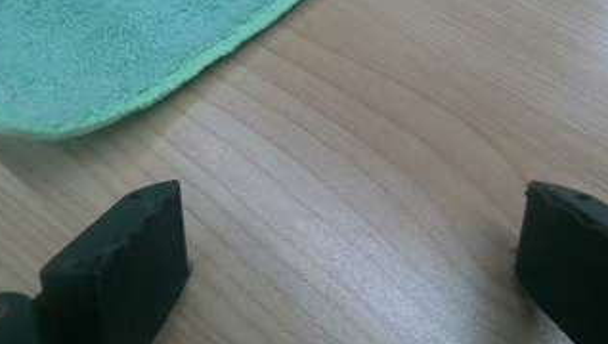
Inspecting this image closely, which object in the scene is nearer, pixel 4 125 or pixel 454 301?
pixel 454 301

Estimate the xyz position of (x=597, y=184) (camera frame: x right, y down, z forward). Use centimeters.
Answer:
(8.0, 0.3, 11.1)

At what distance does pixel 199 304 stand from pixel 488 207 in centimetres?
7.7

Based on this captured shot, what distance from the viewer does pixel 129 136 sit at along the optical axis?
122mm

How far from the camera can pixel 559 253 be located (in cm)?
7.4

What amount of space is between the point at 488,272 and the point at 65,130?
0.388ft

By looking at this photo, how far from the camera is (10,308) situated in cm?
5.9

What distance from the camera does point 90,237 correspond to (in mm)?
68

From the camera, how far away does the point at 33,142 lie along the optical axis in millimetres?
122

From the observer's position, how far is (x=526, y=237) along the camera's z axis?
0.270ft

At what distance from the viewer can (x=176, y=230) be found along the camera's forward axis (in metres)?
0.083

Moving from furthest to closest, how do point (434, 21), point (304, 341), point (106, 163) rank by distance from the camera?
point (434, 21), point (106, 163), point (304, 341)

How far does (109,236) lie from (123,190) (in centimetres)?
4.9

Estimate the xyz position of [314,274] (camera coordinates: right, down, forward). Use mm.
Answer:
(3, 25, 101)

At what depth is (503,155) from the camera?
0.116 meters

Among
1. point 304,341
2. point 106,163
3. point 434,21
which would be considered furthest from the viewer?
point 434,21

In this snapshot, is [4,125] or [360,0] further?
[360,0]

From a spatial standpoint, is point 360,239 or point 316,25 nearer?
point 360,239

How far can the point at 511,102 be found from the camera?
0.409 feet

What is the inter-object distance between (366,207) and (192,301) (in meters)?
0.049

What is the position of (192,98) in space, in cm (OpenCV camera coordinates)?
(-3.4, -2.2, 12.8)

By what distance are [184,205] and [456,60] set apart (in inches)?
3.74

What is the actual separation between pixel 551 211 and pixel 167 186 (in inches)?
2.93
